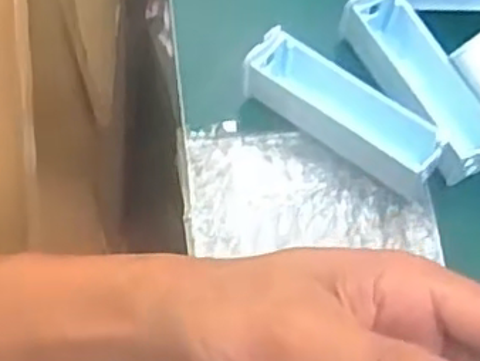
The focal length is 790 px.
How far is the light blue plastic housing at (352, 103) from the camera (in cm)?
38.3
